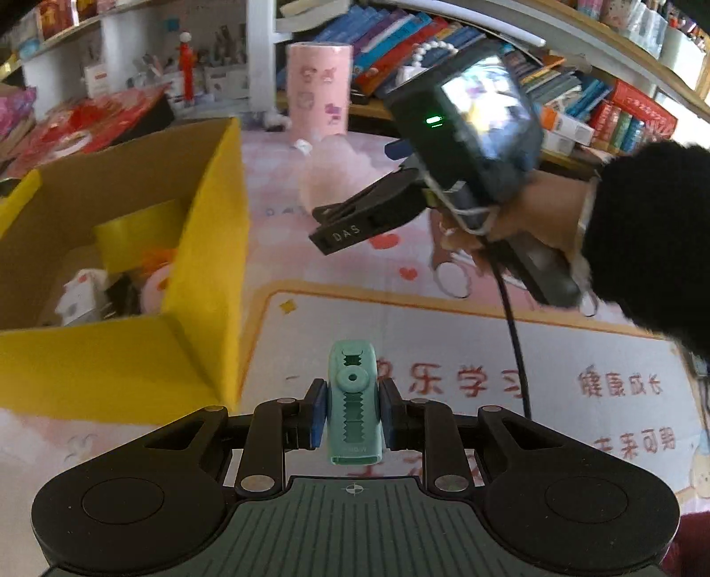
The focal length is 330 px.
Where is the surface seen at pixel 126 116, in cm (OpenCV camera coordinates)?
(-41.8, -34.7, 41.9)

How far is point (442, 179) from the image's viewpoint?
139 mm

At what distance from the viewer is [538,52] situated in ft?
1.36

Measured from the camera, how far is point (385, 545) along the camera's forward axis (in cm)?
4.4

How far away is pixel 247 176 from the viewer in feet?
1.29

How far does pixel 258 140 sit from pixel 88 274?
1.186 ft

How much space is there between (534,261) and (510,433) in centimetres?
12.1

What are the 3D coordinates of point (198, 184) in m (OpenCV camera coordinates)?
(-0.148, -0.115, 0.272)

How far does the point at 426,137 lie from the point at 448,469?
0.407ft

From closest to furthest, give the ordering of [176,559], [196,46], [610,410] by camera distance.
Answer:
1. [176,559]
2. [610,410]
3. [196,46]

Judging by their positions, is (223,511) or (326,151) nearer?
(223,511)

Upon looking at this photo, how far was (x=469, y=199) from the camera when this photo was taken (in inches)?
5.66

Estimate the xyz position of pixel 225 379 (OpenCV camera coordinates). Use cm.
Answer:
(-7.7, 4.3, 18.0)

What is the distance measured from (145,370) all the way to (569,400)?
0.988 ft

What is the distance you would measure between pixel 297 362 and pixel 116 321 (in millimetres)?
146

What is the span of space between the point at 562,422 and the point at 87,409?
35.4 centimetres

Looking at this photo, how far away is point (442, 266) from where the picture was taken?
1.034 feet

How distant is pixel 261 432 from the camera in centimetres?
7.9

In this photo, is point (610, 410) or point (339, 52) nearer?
point (610, 410)

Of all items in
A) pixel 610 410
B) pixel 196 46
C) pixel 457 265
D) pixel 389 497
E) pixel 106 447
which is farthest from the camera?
pixel 196 46

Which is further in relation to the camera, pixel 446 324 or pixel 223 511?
pixel 446 324

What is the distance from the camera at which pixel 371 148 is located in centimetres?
47.5

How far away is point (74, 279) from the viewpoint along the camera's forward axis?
207mm
